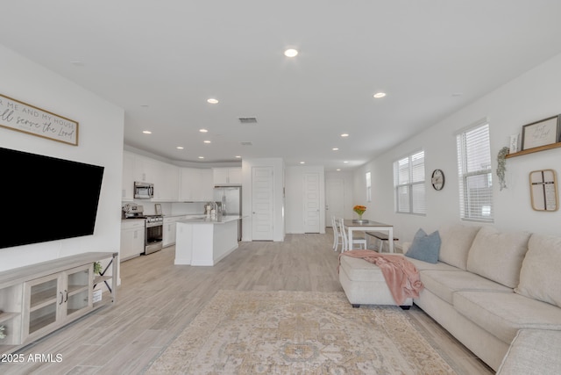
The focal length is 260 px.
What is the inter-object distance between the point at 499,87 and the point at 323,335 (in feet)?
11.7

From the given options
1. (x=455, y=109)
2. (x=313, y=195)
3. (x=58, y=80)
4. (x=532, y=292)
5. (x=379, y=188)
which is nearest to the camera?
(x=532, y=292)

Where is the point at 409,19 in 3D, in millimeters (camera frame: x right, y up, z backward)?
(993, 1286, -1979)

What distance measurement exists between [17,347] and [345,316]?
293cm

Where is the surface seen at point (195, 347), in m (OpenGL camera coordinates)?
(-0.73, -1.38, -2.23)

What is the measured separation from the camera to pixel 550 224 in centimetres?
263

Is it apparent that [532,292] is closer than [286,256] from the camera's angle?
Yes

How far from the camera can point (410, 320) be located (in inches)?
107

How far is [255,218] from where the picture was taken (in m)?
8.16

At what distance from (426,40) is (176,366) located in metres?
3.36

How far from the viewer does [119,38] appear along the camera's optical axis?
85.8 inches

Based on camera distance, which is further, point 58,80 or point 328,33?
point 58,80

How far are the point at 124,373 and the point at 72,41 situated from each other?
2.74m

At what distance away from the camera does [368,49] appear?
7.77 ft

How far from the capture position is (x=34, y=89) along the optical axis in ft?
8.64

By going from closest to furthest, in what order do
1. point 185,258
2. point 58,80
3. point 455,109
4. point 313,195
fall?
1. point 58,80
2. point 455,109
3. point 185,258
4. point 313,195

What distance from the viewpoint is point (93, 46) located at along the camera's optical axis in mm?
2318

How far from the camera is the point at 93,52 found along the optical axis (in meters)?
2.40

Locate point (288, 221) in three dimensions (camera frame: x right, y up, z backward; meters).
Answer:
(0.33, -1.35, -10.16)

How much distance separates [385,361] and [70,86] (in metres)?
4.27

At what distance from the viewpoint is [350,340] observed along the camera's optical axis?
2.33m

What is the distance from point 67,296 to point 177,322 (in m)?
1.08

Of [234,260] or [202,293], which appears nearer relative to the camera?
[202,293]
